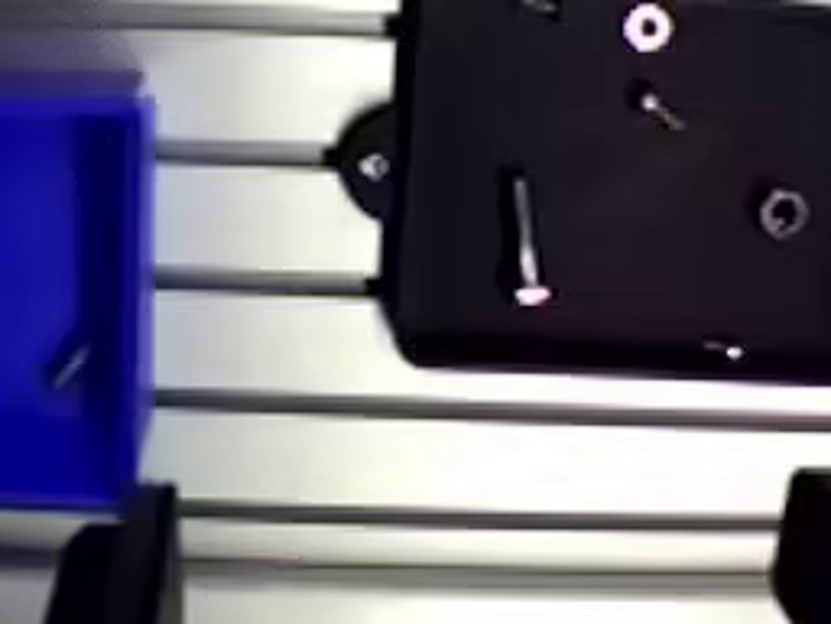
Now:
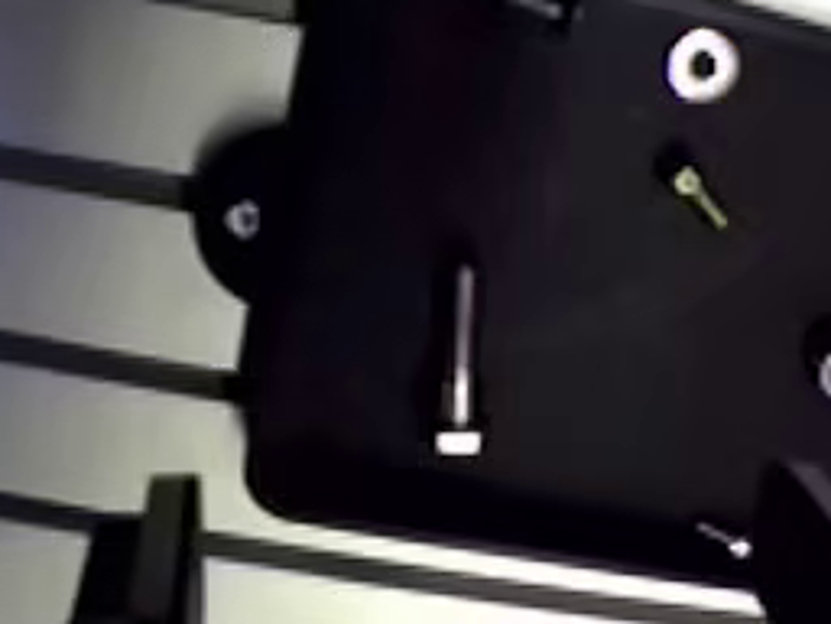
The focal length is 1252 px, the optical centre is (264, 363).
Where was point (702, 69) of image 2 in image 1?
[648, 29]
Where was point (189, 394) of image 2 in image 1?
[343, 296]
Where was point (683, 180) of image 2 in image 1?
[648, 101]
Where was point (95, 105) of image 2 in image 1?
[268, 106]
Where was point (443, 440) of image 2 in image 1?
[521, 295]
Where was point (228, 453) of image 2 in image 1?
[376, 332]
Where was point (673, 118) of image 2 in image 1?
[635, 63]
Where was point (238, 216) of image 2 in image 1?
[369, 163]
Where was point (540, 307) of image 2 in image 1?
[569, 201]
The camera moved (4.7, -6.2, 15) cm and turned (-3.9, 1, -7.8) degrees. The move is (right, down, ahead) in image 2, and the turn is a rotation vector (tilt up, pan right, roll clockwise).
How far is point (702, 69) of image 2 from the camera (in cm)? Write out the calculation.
In image 1: (648, 29)
Lens distortion: too large to triangulate
Depth by eye ≈ 27.5 cm
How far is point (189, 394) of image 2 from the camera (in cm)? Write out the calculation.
In image 1: (343, 296)
Lens distortion: small
Without the rotation = (343, 296) rotated by (3.9, -1, 7.8) degrees = (336, 220)
Parallax in y = 220 − 394 = -174 px
Pixels from centre = 220 − 363 = -143 px
Depth = (focal length × move down − pixels from centre × move ahead) ÷ parallax = (1252 × (-6.2) − (-143) × 15) ÷ (-174) = (-7762.4 − (-2145)) ÷ (-174) = -5617.4 ÷ (-174) = 32.3 cm
